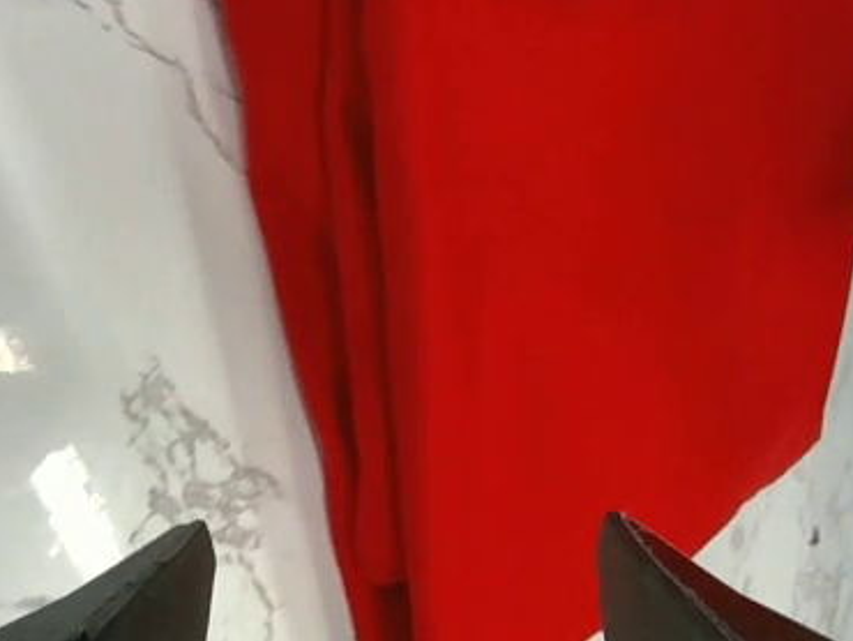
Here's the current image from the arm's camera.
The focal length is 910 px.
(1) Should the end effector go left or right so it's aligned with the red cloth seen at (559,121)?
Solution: right
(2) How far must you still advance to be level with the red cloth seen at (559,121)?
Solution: 0.123 m
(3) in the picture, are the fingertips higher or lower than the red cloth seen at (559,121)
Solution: lower
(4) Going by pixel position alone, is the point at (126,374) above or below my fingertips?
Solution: above
